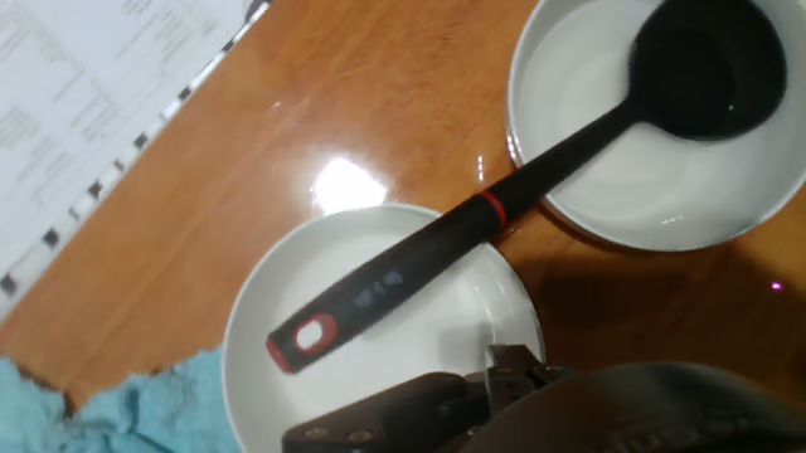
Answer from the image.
Operator: Taking depth into account, what's the distance between the black ladle at <707, 61> and the handle at <393, 276>?
Robot: Roughly 26.1 cm in a straight line.
Operator: How wide should I open the fingers to get around the handle at <393, 276>?
Robot: 2.2 cm, roughly.
Operator: When you look at this photo, can you tell me which of the two, the black ladle at <707, 61> or the handle at <393, 276>, is positioned farther away from the camera that took it?
Robot: The black ladle is the farther one.
